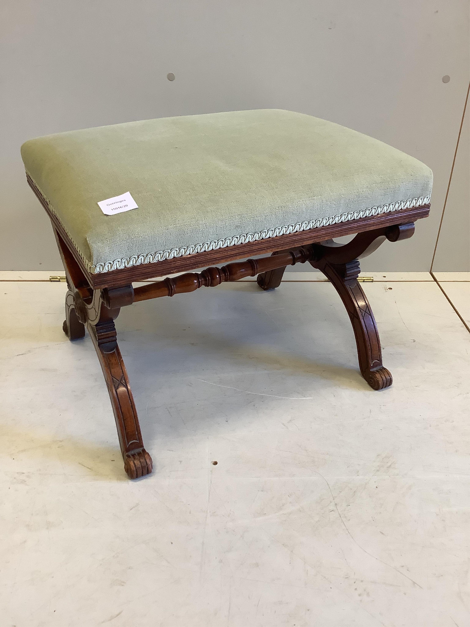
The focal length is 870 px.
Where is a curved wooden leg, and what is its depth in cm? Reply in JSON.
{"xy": [120, 395], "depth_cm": 122.6}
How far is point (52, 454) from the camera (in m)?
1.26
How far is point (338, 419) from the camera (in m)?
1.34
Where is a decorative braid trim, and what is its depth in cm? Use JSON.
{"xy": [236, 239], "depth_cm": 110.5}
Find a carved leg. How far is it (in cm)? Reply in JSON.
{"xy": [106, 354], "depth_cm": 124.4}
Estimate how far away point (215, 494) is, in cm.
120.8
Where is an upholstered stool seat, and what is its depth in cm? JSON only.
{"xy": [215, 181], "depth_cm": 110.5}
